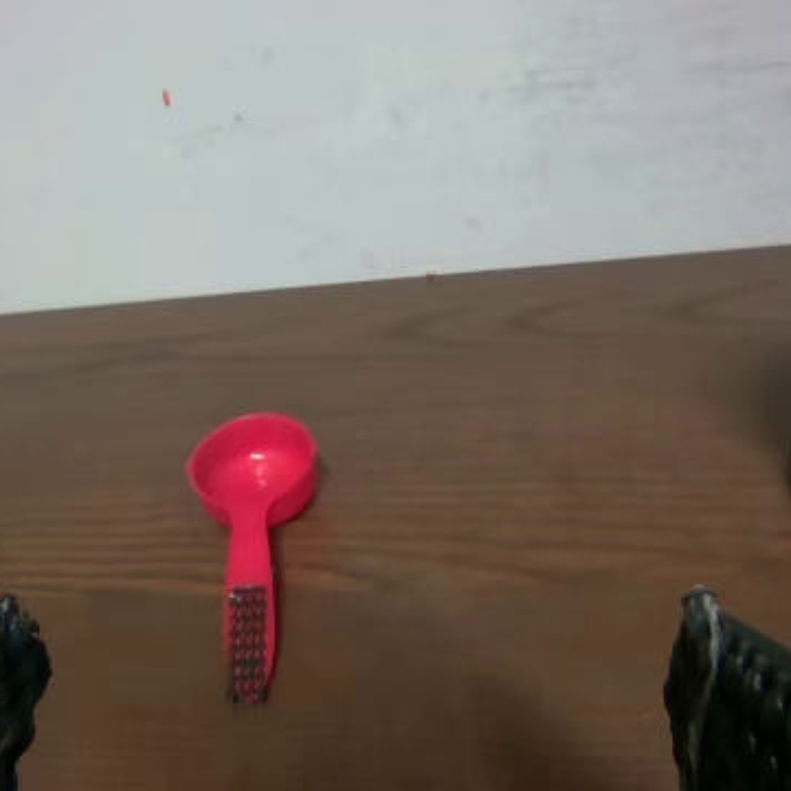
Would the gripper have to move left or right to meet the red scoop near (251, 469)?
Left.
How far ahead along the tool axis is the red scoop near (251, 469) from the TCP?
0.256m.
